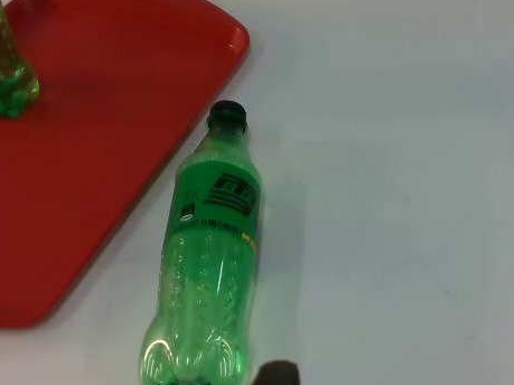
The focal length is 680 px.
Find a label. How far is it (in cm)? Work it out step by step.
Pixel: (216, 196)
Edges: (174, 197), (257, 208)
Size in the image = √((257 - 174)² + (208 - 197)²) = 84 px
Physical size ≈ 5.6 cm
Distance from the camera = focal length × physical size / size in the image = 680 × 5.6 / 84 = 45.3 cm
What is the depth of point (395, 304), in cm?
45.8
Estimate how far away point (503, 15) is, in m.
0.664
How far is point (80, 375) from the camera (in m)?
0.434
